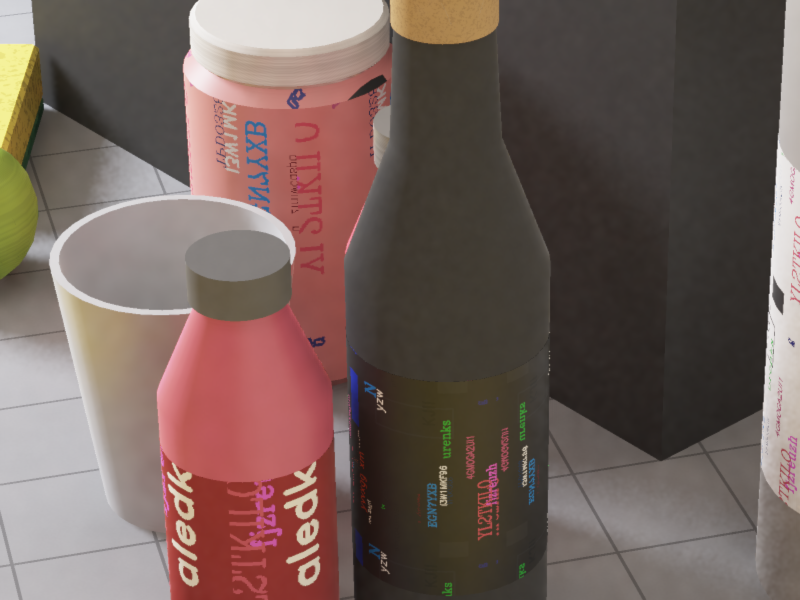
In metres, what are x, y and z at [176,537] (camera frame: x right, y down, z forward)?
(-0.066, 0.070, 0.848)

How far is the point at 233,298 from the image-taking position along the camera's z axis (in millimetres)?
806

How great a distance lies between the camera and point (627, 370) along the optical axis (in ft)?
3.242

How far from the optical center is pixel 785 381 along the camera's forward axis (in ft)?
2.883

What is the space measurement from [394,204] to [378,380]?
0.054m

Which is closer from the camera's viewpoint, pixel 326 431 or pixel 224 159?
pixel 326 431

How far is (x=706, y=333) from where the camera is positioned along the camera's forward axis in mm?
980

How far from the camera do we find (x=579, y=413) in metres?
1.018

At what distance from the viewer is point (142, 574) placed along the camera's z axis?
93.8 centimetres

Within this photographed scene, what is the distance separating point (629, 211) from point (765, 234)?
54mm

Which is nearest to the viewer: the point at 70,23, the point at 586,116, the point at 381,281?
the point at 381,281

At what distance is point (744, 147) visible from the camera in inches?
37.60

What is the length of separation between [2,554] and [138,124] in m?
0.285

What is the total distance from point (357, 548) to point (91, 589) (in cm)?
10.7

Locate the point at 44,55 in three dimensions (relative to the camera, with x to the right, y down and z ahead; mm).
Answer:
(-152, -104, 1227)

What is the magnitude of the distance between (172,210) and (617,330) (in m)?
0.157

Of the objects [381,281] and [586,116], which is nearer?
[381,281]

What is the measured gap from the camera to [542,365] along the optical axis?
838 mm

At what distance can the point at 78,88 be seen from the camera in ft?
3.984

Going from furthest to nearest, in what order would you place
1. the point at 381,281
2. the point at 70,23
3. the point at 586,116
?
the point at 70,23 → the point at 586,116 → the point at 381,281

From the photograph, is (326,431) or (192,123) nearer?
(326,431)

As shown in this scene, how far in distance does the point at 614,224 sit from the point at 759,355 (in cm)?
8.0

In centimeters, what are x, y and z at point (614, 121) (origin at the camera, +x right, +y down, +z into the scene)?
(7.1, -5.9, 94.8)
